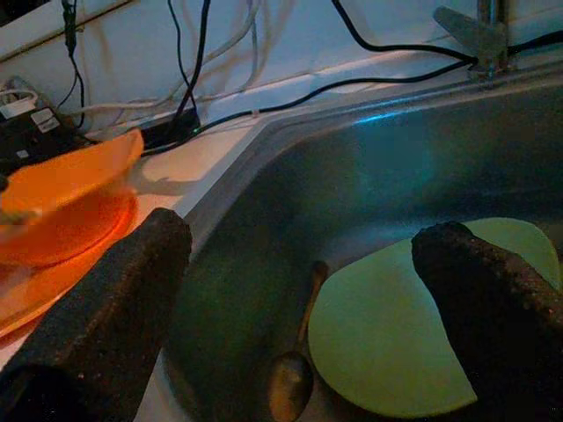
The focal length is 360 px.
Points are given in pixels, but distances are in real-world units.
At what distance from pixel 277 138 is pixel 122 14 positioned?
0.31 meters

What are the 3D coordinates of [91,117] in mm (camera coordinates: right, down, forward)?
(-346, -158, 637)

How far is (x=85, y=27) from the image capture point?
0.54 m

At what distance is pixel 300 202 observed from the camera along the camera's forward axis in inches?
15.67

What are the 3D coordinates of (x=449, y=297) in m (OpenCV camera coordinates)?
(0.042, 0.023, 0.086)

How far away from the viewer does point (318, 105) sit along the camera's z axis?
18.27 inches

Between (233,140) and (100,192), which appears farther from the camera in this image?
(233,140)

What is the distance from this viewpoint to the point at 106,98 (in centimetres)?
60.6

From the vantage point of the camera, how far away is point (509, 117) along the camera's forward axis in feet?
1.09

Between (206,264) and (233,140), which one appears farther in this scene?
(233,140)

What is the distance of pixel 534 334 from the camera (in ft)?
0.20

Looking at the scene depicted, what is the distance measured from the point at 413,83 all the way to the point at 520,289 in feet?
1.32

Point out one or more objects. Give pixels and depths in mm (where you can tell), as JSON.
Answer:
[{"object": "green plate", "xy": [422, 325]}, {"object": "spoon", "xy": [296, 374], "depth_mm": 330}]

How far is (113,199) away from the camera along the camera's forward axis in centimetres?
30.2

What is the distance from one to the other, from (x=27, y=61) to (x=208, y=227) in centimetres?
58.5

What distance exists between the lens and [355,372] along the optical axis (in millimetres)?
299
